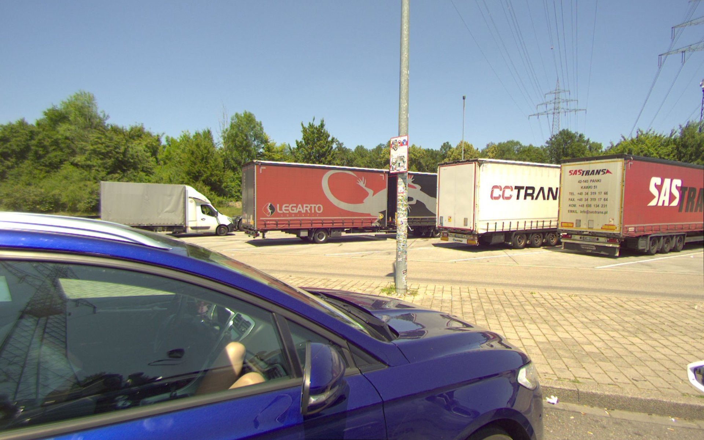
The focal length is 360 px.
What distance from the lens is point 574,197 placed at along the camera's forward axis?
15727mm

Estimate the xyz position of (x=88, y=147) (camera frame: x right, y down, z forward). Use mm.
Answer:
(-26789, -7216, 36323)

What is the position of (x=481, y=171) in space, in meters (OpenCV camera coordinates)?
(5.58, -2.19, 15.91)

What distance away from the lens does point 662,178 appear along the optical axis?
52.6ft

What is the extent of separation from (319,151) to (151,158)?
19.2 m

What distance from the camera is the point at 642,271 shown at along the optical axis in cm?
1074

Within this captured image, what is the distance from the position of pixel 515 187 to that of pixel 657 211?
6030 mm

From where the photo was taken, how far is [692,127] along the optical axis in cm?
3605

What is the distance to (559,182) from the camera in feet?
53.1

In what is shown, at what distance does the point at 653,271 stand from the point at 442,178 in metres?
8.86

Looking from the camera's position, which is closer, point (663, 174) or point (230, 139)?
point (663, 174)

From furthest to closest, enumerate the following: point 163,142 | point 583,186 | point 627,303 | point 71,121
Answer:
point 163,142, point 71,121, point 583,186, point 627,303

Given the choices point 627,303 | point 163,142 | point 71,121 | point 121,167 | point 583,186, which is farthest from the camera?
point 163,142

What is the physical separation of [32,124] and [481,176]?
166ft

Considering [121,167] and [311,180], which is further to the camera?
[121,167]

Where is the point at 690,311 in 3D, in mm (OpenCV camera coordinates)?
(5076, 1283, 5453)

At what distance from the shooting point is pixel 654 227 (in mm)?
15951

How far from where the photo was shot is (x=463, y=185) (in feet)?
53.2

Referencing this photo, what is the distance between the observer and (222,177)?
38.0 m

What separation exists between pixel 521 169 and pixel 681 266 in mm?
7165

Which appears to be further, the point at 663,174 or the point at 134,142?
the point at 134,142

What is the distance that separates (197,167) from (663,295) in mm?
37372

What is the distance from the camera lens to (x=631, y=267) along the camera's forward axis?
38.9 ft
